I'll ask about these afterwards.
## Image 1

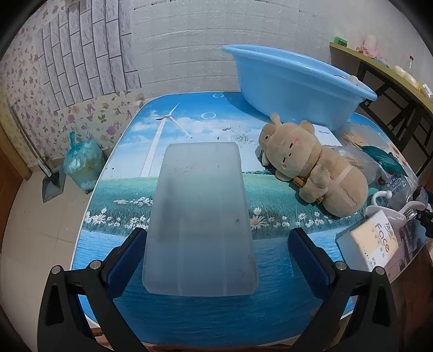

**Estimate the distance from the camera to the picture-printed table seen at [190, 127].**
Roughly 20.4 cm.

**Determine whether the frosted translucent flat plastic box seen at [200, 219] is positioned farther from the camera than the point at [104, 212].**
No.

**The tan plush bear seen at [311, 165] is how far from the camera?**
Roughly 11.2 cm.

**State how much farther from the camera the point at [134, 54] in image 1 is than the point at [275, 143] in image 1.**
Roughly 36.3 cm.

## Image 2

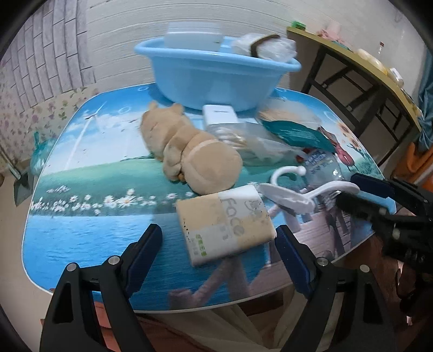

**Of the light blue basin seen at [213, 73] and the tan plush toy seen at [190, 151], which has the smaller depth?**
The tan plush toy.

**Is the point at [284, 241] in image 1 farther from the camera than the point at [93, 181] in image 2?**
No.

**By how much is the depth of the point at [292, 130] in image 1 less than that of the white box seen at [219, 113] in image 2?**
5.4 cm.

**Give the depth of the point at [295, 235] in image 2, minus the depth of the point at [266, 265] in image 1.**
3.0 cm.

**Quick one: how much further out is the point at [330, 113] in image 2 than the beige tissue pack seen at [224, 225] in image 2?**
Roughly 21.5 cm.

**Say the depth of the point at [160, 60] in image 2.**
Roughly 14.5 cm.

